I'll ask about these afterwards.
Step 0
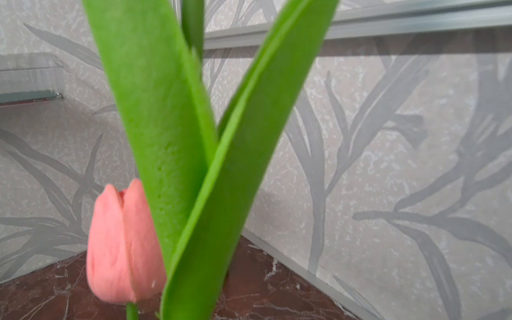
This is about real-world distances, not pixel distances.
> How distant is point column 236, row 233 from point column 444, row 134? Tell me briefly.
~15.7 inches
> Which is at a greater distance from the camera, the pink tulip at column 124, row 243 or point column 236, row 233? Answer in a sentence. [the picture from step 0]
I'd go with the pink tulip at column 124, row 243.
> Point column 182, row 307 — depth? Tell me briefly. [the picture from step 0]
2.8 inches, roughly.
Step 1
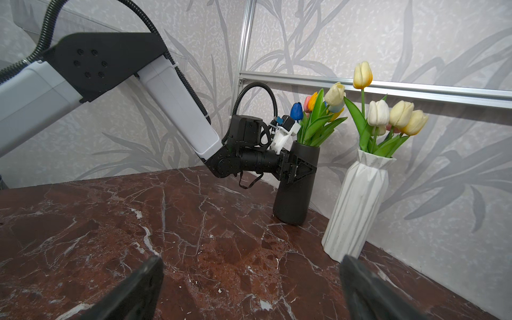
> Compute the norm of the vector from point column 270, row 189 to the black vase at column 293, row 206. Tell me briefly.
Somewhere around 8.6 inches.
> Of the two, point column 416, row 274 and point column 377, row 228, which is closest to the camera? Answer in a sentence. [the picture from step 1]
Point column 416, row 274 is the nearer one.
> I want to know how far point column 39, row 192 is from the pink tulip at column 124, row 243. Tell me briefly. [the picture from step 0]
roughly 25.1 inches
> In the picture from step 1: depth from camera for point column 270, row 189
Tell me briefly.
Estimated at 27.8 inches.
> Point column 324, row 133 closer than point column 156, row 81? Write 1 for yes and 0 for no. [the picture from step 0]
0
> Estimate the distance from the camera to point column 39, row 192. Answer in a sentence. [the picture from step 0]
Its depth is about 22.1 inches.
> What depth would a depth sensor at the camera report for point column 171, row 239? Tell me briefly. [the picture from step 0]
Close to 2.7 inches.
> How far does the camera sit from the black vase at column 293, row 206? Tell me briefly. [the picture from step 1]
Estimated at 19.4 inches.
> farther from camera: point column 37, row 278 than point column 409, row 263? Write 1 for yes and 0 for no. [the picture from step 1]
0
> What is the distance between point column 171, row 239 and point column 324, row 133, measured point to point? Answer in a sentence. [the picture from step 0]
I'd say 18.5 inches.
